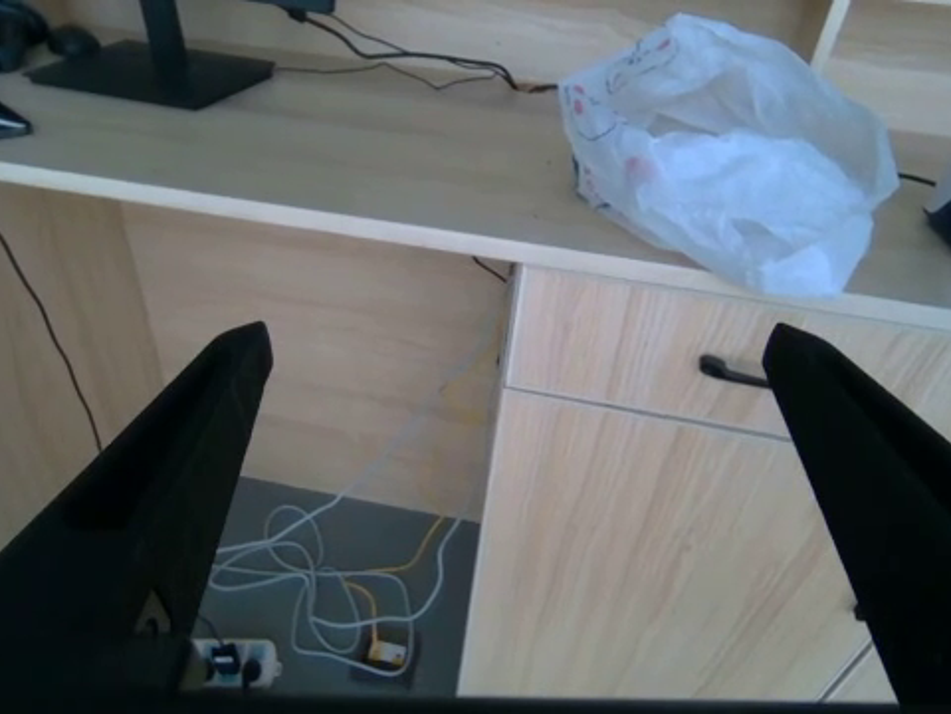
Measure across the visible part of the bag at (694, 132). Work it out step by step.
Physical size ≈ 26.0 cm
Opposite edges: (574, 74), (873, 220)
Size in pixels = √((873 - 574)² + (220 - 74)²) = 333 px
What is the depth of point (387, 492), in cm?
142.3
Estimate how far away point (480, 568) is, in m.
0.76
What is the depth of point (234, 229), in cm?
107.0
